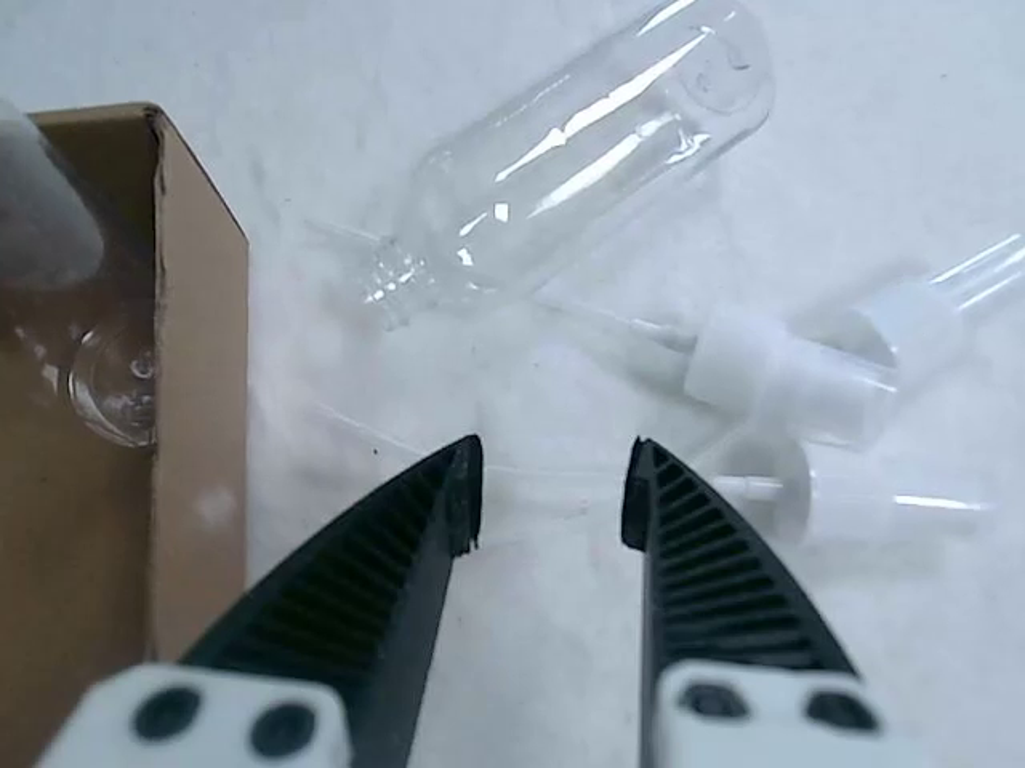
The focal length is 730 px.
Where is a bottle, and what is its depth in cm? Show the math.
Pixel: (675, 87)
Edge pixels: (361, 295), (763, 41)
Size in the image = √((763 − 361)² + (295 − 41)²) = 476 px
Actual size ≈ 14.2 cm
Depth = focal length × actual size / size in the image = 730 × 14.2 / 476 = 21.8 cm
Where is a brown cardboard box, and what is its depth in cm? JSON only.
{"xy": [122, 543], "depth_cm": 17.2}
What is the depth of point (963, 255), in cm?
19.3
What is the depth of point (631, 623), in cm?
16.8
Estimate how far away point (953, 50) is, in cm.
21.6
